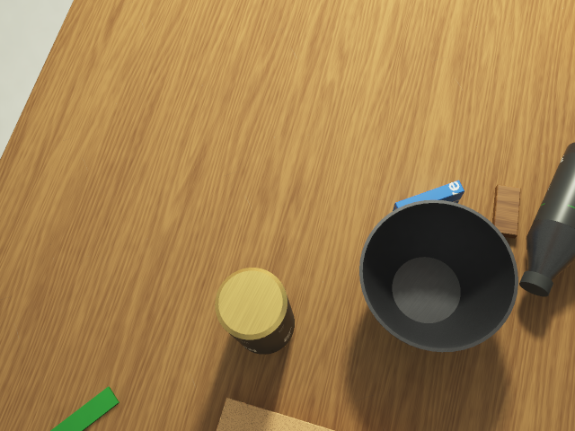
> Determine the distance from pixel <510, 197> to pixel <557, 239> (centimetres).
roughly 8.0 centimetres
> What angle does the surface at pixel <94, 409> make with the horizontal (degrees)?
roughly 0°
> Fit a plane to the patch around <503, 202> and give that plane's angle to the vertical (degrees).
roughly 90°
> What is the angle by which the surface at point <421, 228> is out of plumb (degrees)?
roughly 28°
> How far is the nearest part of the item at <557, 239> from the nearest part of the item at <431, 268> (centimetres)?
roughly 3.2 centimetres
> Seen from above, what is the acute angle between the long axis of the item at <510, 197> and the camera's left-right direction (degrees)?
roughly 79°
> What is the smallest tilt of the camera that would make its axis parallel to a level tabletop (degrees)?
roughly 70°
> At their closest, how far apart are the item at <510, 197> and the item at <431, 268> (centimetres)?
roughly 4.7 centimetres
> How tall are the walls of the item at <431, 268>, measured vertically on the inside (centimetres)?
roughly 7.5 centimetres
